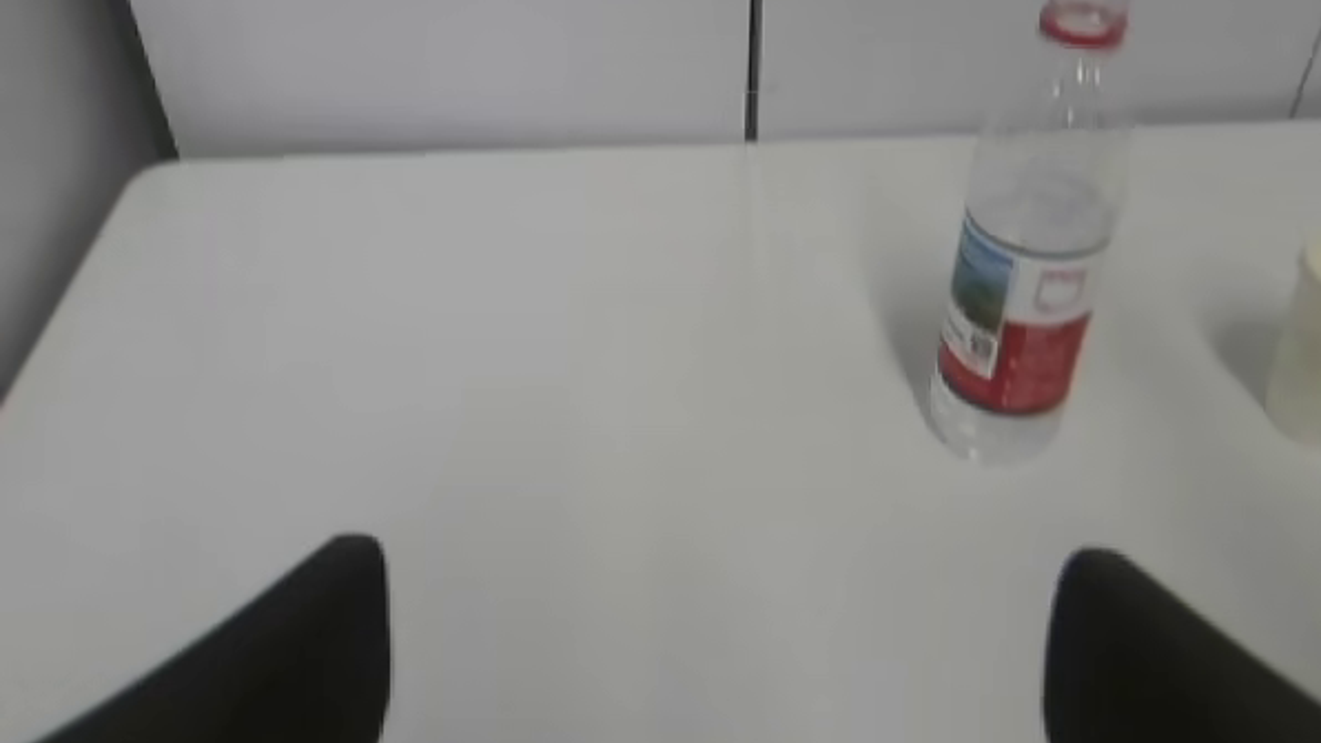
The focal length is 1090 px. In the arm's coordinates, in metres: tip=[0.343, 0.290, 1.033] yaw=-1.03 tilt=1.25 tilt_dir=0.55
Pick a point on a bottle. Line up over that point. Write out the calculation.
Bottle: pixel (1025, 245)
Spot straight below the gripper: below the picture
Gap right in the picture ≈ 0.120 m
Gap up in the picture ≈ 0.286 m
Picture right, in the arm's axes = (cos(yaw), sin(yaw)) = (cos(-1.03), sin(-1.03)) = (0.515, -0.857)
Picture up, in the arm's axes = (-sin(yaw), cos(yaw)) = (0.857, 0.515)
Move = gap right * picture right + gap up * picture up = 0.120 * (0.515, -0.857) + 0.286 * (0.857, 0.515) = (0.307, 0.044) m
Target = tip + move = (0.343, 0.290) + (0.307, 0.044) = (0.650, 0.334) m
Distance to move = sqrt(0.307^2 + 0.044^2) = 0.310 m
Lined up before moving (within 0.02 m)? 0.310 >= 0.02, so no
